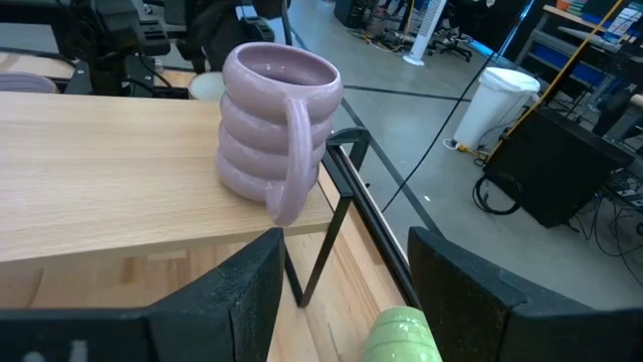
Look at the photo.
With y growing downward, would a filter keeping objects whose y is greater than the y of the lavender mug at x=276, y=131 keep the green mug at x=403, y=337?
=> yes
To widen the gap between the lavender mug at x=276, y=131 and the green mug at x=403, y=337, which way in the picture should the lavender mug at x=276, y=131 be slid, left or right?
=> left
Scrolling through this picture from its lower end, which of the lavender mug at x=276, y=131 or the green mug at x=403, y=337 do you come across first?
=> the green mug
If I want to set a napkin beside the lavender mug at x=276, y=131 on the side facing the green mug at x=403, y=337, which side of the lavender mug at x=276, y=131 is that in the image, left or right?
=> right
